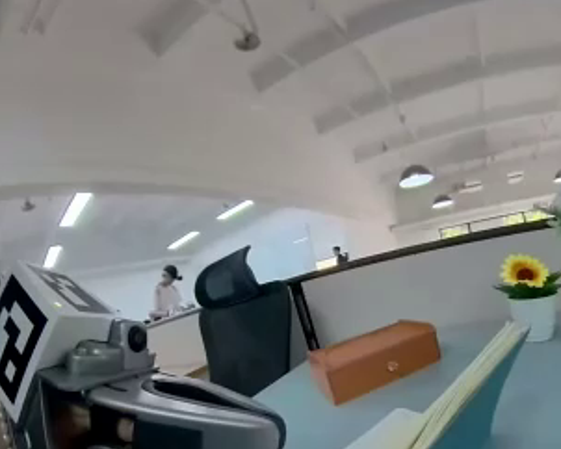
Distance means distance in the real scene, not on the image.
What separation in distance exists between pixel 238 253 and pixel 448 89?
14.074ft

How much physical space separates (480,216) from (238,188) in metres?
4.672

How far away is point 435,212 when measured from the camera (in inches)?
214.86

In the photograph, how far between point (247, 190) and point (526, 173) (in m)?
5.252

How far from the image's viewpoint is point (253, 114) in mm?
3973

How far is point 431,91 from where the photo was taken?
147.02 inches

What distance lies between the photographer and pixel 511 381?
261mm

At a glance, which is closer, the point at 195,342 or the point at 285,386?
the point at 285,386

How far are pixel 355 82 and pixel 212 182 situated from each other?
7.429 feet

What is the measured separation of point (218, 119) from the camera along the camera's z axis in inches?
139.77

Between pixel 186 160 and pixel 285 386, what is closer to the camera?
pixel 285 386

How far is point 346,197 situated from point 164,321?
14.414ft

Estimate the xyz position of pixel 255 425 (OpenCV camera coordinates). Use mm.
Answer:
(-21, 99, 126)

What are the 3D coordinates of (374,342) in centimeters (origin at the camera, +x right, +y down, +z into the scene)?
(16.9, 22.1, 48.3)

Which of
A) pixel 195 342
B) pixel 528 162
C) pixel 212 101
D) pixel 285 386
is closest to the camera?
pixel 285 386

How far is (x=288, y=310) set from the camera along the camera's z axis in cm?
81.9

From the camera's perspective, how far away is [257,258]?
224.60 inches

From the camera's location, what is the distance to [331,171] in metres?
5.095

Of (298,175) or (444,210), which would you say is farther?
(444,210)

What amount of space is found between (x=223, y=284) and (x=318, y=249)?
15.066 feet

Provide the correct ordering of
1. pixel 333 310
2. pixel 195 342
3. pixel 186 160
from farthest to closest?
pixel 186 160, pixel 195 342, pixel 333 310

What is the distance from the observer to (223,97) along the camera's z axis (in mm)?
3640

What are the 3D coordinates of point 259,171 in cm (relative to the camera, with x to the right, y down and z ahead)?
(-27.8, -66.9, 390.3)
